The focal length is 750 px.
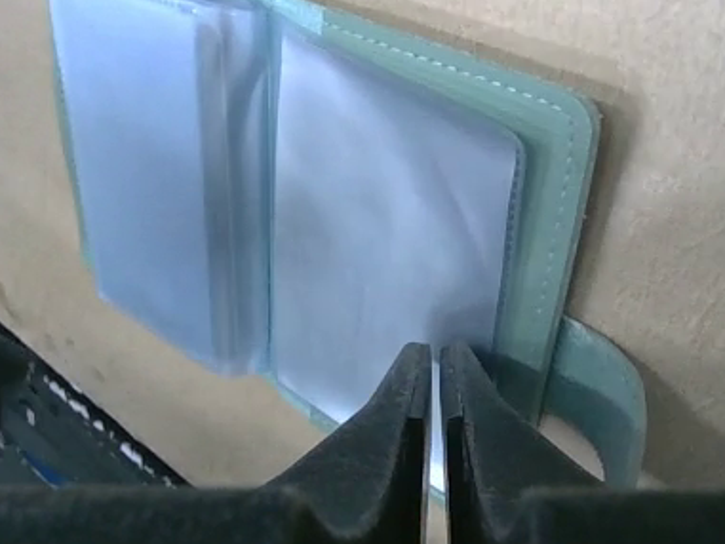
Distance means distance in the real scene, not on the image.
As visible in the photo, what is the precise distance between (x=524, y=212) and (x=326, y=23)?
5.5 cm

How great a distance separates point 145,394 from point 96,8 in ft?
0.46

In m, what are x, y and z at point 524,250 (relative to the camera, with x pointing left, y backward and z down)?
(-0.029, -0.132, -0.004)

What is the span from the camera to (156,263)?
19.7cm

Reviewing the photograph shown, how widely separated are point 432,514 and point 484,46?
0.263 feet

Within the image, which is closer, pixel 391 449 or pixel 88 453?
pixel 391 449

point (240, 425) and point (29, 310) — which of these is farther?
point (29, 310)

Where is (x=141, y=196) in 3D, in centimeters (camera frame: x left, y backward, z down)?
(5.4, -19.0, -1.8)

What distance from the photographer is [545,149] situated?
0.12 meters

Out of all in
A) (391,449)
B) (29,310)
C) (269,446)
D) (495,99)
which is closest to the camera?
(391,449)

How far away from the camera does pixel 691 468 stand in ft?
0.41

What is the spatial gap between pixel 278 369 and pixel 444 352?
0.224 feet

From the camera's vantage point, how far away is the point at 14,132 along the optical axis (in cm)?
26.6

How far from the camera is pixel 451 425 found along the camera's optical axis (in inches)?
3.87

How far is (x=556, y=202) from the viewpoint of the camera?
0.12 m

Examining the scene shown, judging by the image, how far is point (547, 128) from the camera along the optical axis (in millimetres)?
121

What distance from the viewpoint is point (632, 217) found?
0.12 m

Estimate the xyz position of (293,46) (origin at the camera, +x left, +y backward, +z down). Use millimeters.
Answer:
(13, -153, -45)

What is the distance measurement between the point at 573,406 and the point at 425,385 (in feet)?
0.11

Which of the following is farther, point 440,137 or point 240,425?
point 240,425

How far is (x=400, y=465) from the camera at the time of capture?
0.09m

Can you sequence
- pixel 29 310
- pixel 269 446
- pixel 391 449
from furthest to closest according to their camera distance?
pixel 29 310
pixel 269 446
pixel 391 449

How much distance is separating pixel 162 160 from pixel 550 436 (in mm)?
107
